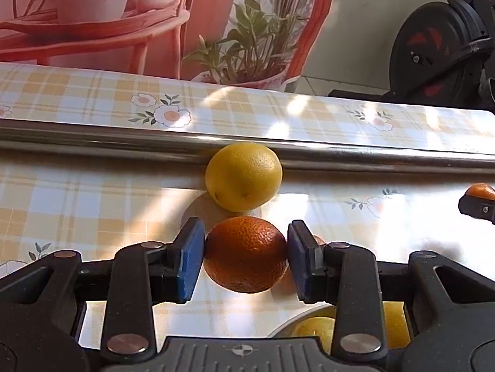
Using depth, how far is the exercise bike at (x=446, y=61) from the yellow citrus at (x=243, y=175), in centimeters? Roughly 115.4cm.
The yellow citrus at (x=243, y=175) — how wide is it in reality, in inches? Roughly 2.4in.
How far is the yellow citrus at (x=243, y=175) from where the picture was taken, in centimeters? Roughly 29.1cm.
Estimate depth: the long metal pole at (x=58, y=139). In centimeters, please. Roughly 30.3cm.
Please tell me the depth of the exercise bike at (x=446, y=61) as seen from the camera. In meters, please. Roughly 1.185m.
